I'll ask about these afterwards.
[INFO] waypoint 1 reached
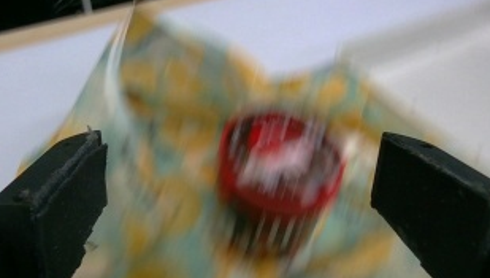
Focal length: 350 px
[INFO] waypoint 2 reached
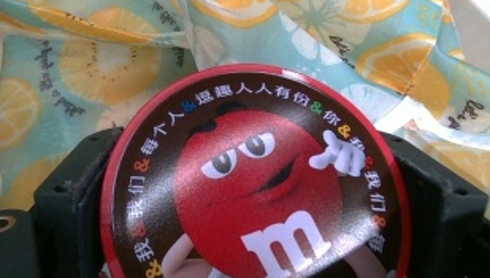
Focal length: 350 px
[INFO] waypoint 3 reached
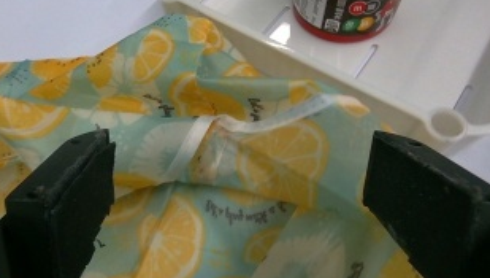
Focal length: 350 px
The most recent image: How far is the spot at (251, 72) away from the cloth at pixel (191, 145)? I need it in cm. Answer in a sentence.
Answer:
They're about 5.5 centimetres apart.
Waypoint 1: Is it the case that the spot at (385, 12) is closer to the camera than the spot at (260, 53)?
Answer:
Nope.
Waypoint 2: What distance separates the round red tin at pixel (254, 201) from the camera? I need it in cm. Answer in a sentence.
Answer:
The round red tin at pixel (254, 201) sits about 6.4 centimetres away.
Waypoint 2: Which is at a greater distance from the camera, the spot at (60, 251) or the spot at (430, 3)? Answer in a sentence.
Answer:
I think the spot at (430, 3).
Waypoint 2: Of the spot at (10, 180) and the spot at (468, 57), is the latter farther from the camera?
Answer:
Yep.
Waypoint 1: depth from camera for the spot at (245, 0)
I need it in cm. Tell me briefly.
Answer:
Roughly 42.0 centimetres.
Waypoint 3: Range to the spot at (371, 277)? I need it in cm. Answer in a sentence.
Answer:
The spot at (371, 277) sits about 13.6 centimetres away.
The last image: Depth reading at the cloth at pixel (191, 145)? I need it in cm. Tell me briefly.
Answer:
About 16.1 centimetres.
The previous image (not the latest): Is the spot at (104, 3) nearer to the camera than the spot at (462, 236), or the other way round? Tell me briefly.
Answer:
Going with the spot at (462, 236).
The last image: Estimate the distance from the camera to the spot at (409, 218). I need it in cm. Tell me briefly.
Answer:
About 8.5 centimetres from the camera.
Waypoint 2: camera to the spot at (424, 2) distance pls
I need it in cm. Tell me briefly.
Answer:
Roughly 13.5 centimetres.
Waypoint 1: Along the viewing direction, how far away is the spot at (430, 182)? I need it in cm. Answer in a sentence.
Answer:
It's 8.2 centimetres away.
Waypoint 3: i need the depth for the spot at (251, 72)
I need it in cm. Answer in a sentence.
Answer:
I'd estimate 18.6 centimetres.
